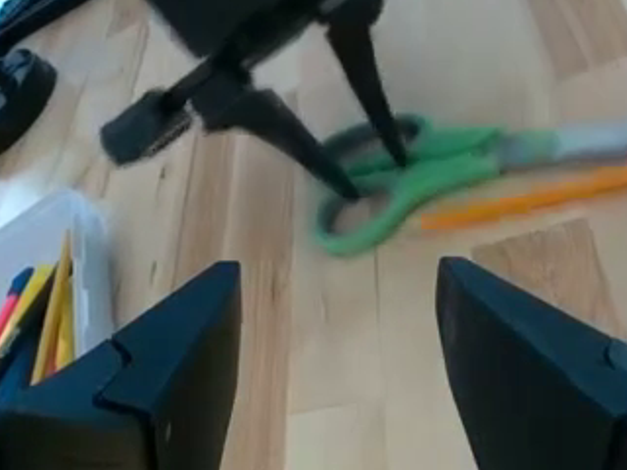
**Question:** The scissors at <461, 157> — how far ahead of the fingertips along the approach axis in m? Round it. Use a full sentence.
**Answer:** Depth-wise, along the approach, the scissors at <461, 157> lie in front of the fingers by 0.18 metres.

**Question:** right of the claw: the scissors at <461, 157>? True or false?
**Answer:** true

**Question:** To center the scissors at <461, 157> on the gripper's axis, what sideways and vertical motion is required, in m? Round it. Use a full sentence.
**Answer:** The sideways and vertical offset from the gripper's axis to the scissors at <461, 157> is 0.07 metres right and 0.03 metres down.

